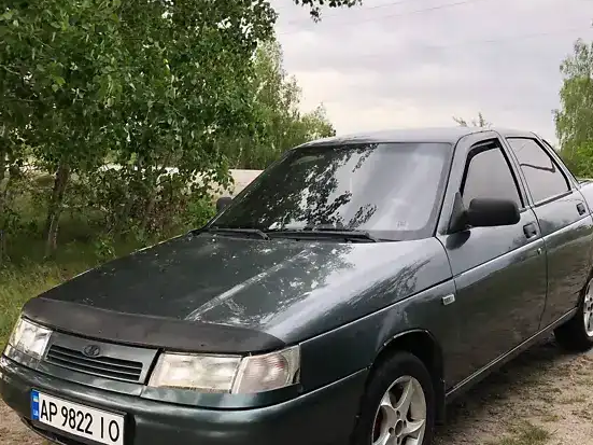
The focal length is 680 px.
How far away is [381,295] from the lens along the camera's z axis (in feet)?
9.38

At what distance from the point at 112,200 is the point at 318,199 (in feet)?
22.1

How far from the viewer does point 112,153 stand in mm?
7813

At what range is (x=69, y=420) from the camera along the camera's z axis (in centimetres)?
273

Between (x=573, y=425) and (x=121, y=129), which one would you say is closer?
(x=573, y=425)

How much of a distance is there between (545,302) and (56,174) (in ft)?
24.8

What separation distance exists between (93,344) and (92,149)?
14.6ft

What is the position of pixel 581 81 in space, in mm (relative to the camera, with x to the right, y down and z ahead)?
(22463, -11119, 52621)

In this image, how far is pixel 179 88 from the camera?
27.0 feet

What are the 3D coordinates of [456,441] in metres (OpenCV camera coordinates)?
(0.87, 1.19, 3.60)

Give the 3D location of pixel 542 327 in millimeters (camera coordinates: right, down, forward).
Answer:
(1585, 671, 4253)

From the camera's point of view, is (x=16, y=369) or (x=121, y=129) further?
(x=121, y=129)

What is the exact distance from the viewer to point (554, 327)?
4467 mm

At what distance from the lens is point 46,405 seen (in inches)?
111

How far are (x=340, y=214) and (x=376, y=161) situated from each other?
481mm

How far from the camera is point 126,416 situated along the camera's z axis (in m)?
2.54

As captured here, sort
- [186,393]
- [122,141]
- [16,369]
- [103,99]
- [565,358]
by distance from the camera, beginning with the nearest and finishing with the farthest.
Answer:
1. [186,393]
2. [16,369]
3. [565,358]
4. [103,99]
5. [122,141]

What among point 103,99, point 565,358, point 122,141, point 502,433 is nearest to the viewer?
point 502,433

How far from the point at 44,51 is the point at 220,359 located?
3974 mm

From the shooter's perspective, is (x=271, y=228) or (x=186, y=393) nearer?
(x=186, y=393)

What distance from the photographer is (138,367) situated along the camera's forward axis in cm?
259

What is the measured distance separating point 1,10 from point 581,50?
5557cm

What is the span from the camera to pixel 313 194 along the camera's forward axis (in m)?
3.84
